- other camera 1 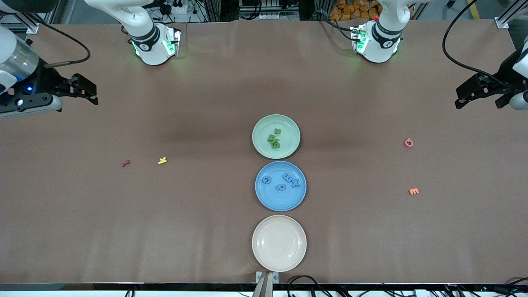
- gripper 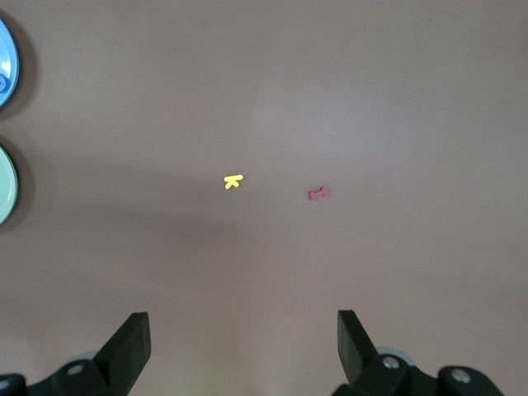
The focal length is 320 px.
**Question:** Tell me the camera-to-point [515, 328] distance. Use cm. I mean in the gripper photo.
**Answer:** 63.0

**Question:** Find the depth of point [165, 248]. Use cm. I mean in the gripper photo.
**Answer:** 60.4

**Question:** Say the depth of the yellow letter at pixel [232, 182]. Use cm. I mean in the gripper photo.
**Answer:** 57.7

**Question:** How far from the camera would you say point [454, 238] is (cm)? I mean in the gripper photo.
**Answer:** 60.0

